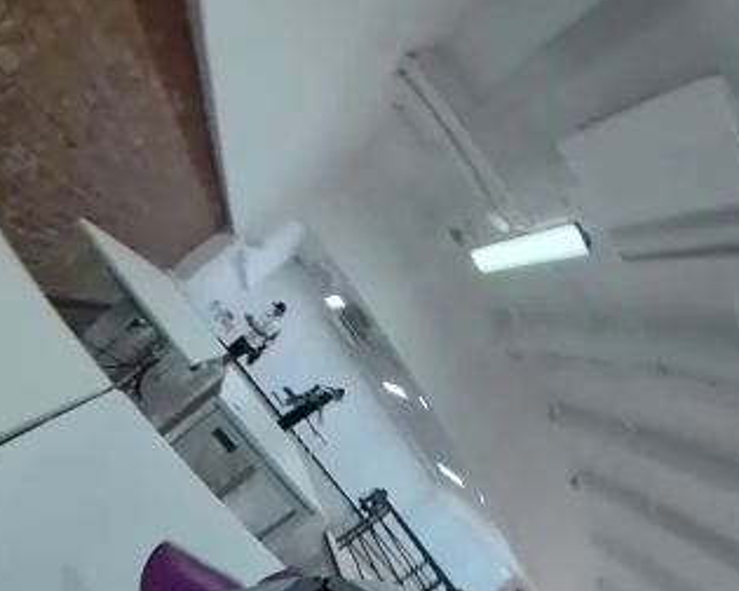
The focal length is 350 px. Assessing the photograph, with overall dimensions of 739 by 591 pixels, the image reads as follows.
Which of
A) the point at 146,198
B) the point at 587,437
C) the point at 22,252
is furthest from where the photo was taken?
the point at 587,437

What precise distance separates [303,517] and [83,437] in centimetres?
104.3

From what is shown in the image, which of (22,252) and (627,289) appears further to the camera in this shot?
(627,289)

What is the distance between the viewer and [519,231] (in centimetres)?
260.7

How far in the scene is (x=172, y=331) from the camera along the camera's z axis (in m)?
1.04

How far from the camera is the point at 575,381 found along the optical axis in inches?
151.94

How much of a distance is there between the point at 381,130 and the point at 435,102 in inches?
46.76

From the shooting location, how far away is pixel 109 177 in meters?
1.45

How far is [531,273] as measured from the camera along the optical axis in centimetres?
350.2

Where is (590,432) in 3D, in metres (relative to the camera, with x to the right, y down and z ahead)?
(2.897, 1.570, 4.052)

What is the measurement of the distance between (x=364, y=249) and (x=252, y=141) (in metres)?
2.10

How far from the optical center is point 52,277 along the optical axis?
64.50 inches

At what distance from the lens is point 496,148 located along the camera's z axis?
109.76 inches

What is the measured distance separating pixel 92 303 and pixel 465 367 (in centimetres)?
394.3

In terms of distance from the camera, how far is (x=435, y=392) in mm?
4137

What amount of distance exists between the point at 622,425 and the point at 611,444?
1.544ft

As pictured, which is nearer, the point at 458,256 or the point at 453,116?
the point at 453,116

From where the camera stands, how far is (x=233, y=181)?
233.0 centimetres

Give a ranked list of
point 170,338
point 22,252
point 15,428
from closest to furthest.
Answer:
point 15,428
point 170,338
point 22,252

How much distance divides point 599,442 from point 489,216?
334.6 cm

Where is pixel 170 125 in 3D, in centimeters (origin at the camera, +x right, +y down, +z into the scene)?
(-87.3, -84.1, 152.3)

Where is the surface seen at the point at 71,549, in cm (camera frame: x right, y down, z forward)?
(-24.3, 19.1, 17.6)

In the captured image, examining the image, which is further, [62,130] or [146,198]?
[146,198]
